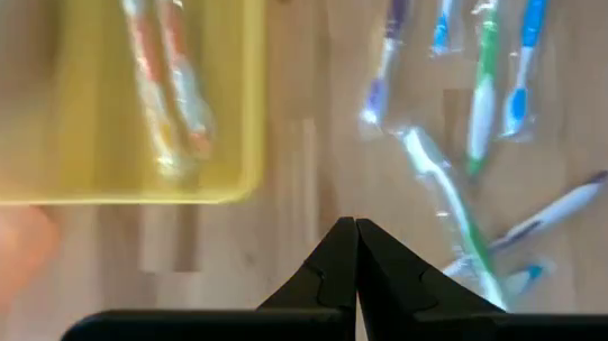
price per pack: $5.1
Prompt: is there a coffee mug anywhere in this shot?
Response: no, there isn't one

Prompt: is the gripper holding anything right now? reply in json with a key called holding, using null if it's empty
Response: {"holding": null}

Prompt: Estimate the distance from the camera to the spot at pixel (555, 206). Use mm. Format: JSON
Response: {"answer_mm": 245}

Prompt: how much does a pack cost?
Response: a pack costs $5.1.

Prompt: Camera-to-spot at pixel (402, 34) range, in mm? Format: JSON
Response: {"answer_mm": 274}

Prompt: Checking: how far is the yellow bin near (103, 83) from my camera right now, in mm? Format: JSON
Response: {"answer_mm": 297}

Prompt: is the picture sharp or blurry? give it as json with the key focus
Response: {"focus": "blurry"}

Prompt: Let me know whether the spot at pixel (142, 19) is farther from the camera than 600mm. Format: JSON
Response: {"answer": false}

